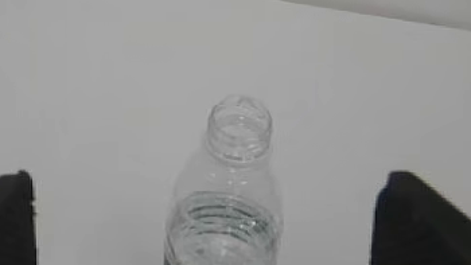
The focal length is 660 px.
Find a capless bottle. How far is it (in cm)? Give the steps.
Position in the image: (221, 252)
Edges: (168, 218), (282, 231)
Size in pixels = sqrt((282 - 168)^2 + (231 - 218)^2) = 115 px
Real size: about 5.7 cm
Distance = focal length * real size / size in pixels = 660 * 5.7 / 115 = 32.7 cm
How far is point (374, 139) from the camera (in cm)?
54.6
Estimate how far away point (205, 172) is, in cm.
31.1
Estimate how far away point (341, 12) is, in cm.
69.6
